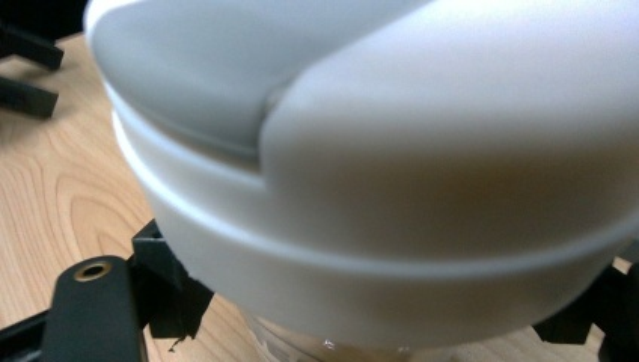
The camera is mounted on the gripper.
Quick one: depth of the spot at pixel (154,303), in centimeters? around 7.5 cm
what's the real distance the spot at pixel (44,150) to the spot at pixel (226,320)
[centimeters] around 19.6 cm
Estimate the distance that separates the spot at pixel (107,183) and the spot at pixel (35,71). [centimeters] around 22.2 cm
So how far away from us is the spot at pixel (136,184) in this picture, in centimeters? around 19.2 cm
In terms of depth, which comes first from the camera: the spot at pixel (35,71) or the spot at pixel (226,320)? the spot at pixel (226,320)
